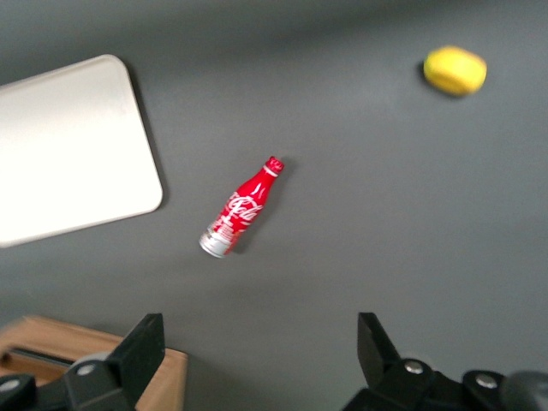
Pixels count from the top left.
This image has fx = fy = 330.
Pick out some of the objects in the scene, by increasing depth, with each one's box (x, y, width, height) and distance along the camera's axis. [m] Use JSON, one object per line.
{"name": "yellow lemon", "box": [423, 45, 64, 51], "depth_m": 0.449}
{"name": "red coca-cola bottle", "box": [200, 157, 84, 101], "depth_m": 0.517}
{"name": "white tray", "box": [0, 56, 163, 191], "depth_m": 0.586}
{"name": "wooden box", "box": [0, 317, 188, 94], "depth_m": 0.605}

